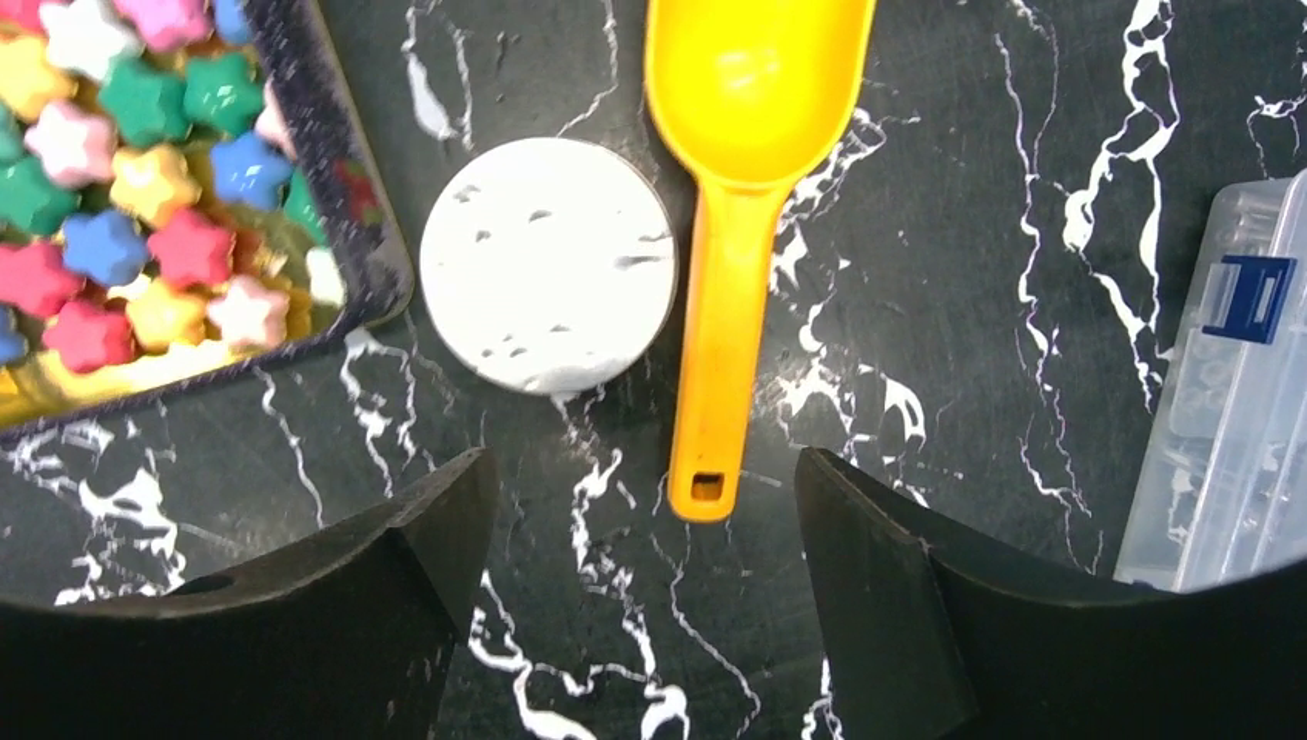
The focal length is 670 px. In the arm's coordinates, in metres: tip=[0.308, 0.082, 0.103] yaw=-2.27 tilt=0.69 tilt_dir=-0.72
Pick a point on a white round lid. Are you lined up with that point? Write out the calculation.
White round lid: at (547, 267)
Going straight down, the gripper lands at: (641, 383)
Offset right in the image ≈ -0.030 m
Offset up in the image ≈ 0.042 m
Image right, in the arm's axes = (cos(yaw), sin(yaw)) = (cos(-2.27), sin(-2.27)) = (-0.644, -0.765)
Image up, in the arm's axes = (-sin(yaw), cos(yaw)) = (0.765, -0.644)
Move = offset right × image right + offset up × image up = -0.030 × (-0.644, -0.765) + 0.042 × (0.765, -0.644) = (0.051, -0.004) m
New position = tip + move = (0.308, 0.082) + (0.051, -0.004) = (0.359, 0.078) m
Distance to move = √(0.051² + (-0.004)²) = 0.051 m
Lined up (within 0.02 m)? 0.051 ≥ 0.02, so no
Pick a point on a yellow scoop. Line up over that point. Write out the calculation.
Yellow scoop: at (742, 185)
Going straight down, the gripper lands at: (641, 383)
Offset right in the image ≈ 0.028 m
Offset up in the image ≈ 0.064 m
Image right, in the arm's axes = (cos(yaw), sin(yaw)) = (cos(-2.27), sin(-2.27)) = (-0.644, -0.765)
Image up, in the arm's axes = (-sin(yaw), cos(yaw)) = (0.765, -0.644)
Move = offset right × image right + offset up × image up = 0.028 × (-0.644, -0.765) + 0.064 × (0.765, -0.644) = (0.031, -0.063) m
New position = tip + move = (0.308, 0.082) + (0.031, -0.063) = (0.339, 0.019) m
Distance to move = √(0.031² + (-0.063)²) = 0.070 m
Already lined up (within 0.02 m)? 0.070 ≥ 0.02, so no
